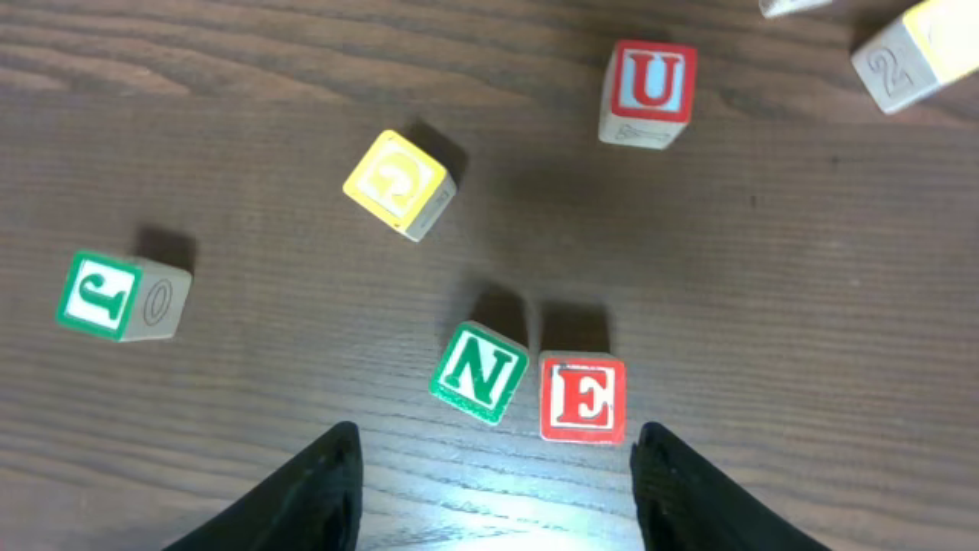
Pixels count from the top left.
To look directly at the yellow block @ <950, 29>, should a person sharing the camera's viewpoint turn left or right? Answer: right
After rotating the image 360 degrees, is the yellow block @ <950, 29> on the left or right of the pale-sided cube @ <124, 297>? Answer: right
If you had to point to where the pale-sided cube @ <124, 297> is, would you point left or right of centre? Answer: left
